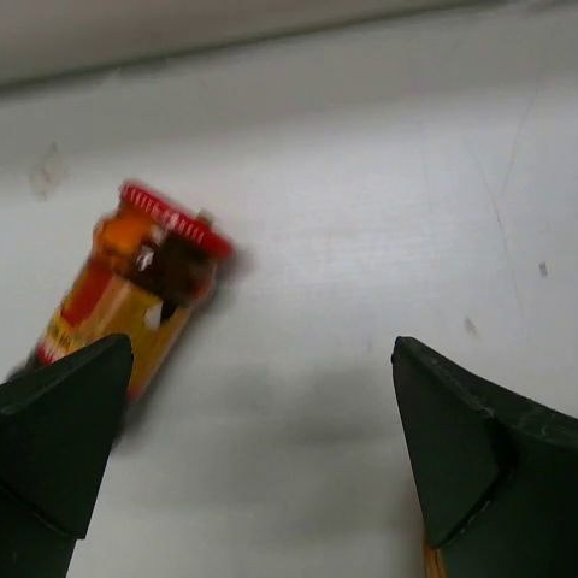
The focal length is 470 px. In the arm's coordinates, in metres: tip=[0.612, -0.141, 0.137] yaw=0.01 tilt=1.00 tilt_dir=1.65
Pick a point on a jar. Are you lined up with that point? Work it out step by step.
Jar: at (147, 273)
Where the gripper would land, going straight down: (288, 346)
Offset right in the image ≈ -0.065 m
Offset up in the image ≈ 0.035 m
Image right, in the arm's axes = (cos(yaw), sin(yaw)) = (cos(0.01), sin(0.01)) = (1.000, 0.010)
Image up, in the arm's axes = (-sin(yaw), cos(yaw)) = (-0.010, 1.000)
Move = offset right × image right + offset up × image up = -0.065 × (1.000, 0.010) + 0.035 × (-0.010, 1.000) = (-0.065, 0.034) m
Target = tip + move = (0.612, -0.141) + (-0.065, 0.034) = (0.547, -0.107) m
Distance to move = √((-0.065)² + 0.034²) = 0.073 m
Lined up (within 0.02 m)? 0.073 ≥ 0.02, so no
